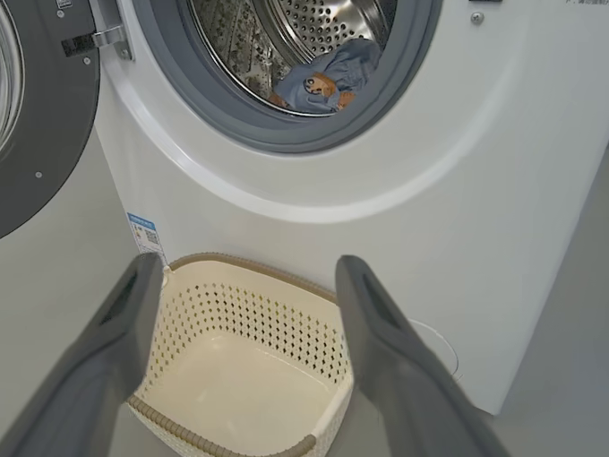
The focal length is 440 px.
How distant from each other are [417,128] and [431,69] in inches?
2.01

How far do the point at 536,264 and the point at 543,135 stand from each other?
111mm

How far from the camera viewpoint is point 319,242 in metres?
0.489

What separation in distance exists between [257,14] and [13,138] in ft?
1.187

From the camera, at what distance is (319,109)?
51.5 cm

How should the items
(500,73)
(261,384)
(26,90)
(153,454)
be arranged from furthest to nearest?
(261,384)
(153,454)
(26,90)
(500,73)

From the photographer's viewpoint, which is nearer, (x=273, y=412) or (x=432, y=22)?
(x=432, y=22)

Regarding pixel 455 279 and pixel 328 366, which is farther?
pixel 328 366

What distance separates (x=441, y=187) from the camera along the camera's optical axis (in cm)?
37.8

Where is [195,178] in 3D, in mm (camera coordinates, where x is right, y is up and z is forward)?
(-133, 60, 528)

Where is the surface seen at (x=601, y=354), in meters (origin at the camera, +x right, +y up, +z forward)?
(0.355, -0.151, 0.592)

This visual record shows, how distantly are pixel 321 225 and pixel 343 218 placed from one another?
28 mm

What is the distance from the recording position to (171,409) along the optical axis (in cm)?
53.8

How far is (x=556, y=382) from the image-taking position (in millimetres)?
562

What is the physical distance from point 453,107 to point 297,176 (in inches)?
6.88

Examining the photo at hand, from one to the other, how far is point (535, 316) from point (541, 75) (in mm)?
208

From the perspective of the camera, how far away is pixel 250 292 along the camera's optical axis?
22.55 inches

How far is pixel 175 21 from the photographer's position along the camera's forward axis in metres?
0.460

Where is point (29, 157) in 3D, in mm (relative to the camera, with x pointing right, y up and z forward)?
(-305, 78, 444)

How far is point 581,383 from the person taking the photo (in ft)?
1.843

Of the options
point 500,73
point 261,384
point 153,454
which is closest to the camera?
point 500,73

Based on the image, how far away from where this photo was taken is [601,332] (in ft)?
2.026

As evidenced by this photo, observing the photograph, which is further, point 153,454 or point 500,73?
point 153,454
